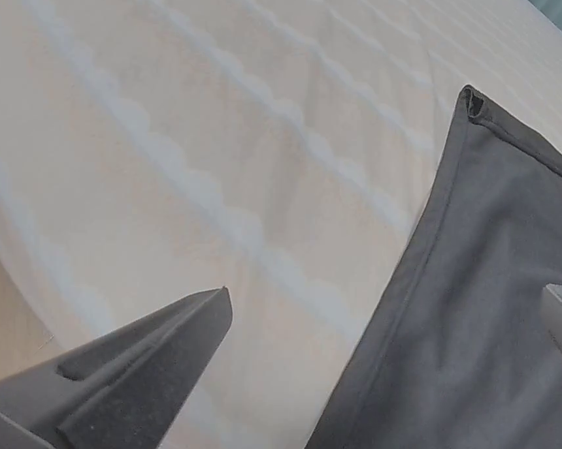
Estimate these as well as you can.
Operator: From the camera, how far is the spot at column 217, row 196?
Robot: 18.1 centimeters
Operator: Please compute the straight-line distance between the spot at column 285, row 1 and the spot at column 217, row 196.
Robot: 21.4 centimeters
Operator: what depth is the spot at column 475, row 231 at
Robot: 21.1 centimeters
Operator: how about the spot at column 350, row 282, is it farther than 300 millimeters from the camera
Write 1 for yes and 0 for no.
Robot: 0
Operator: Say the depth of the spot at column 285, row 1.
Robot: 27.6 centimeters
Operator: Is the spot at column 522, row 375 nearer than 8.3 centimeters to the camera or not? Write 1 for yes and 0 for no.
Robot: 0
